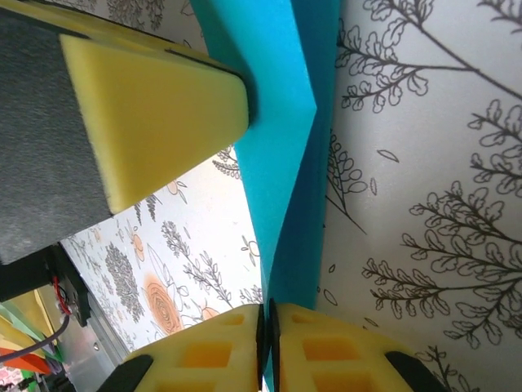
How do I reposition the tool tip sideways and up or down so it's aimed at the folded paper at [281, 163]? Use centimetres. Roughly is fine. Positive means left and down.

0, -4

Is the gripper going to be short of the folded paper at [281, 163] even after moving 2 centimeters in the direction it points? Reply YES or NO.

NO

